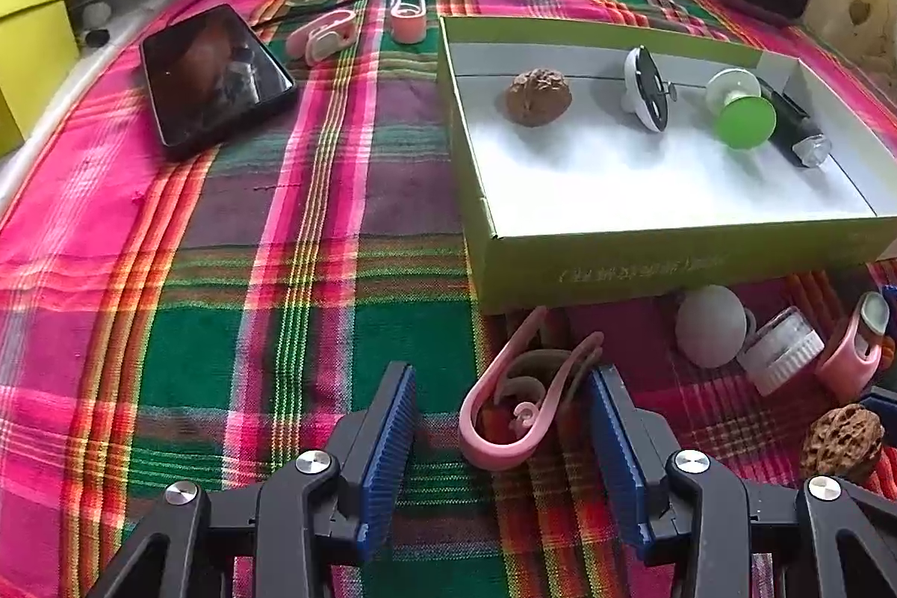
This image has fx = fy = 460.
[request] Turned upside down by a half turn, would the image show the plaid cloth seen at (157, 323) in its left half?
[reply] no
[request] Would a small pan to the left move the plaid cloth seen at (157, 323) closer to the edge of the picture?
[reply] no
[request] To bring the camera into contact with one of the pink clip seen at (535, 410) or the walnut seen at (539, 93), which needs more travel?
[reply] the walnut
